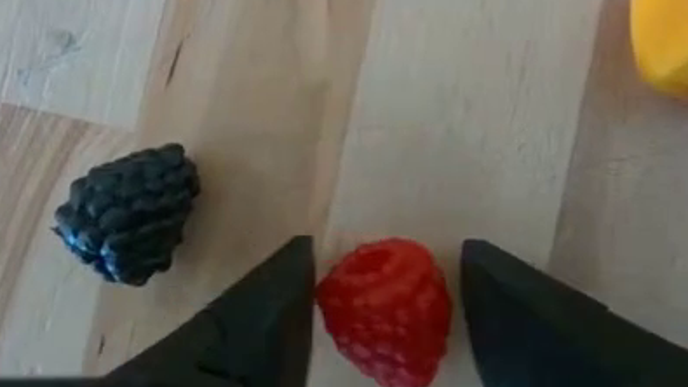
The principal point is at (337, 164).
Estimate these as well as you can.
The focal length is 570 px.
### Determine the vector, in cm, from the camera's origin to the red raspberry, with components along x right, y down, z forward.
(0.8, 2.6, 9.6)

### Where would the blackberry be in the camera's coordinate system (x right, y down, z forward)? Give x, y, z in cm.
(-3.6, 0.9, 9.8)

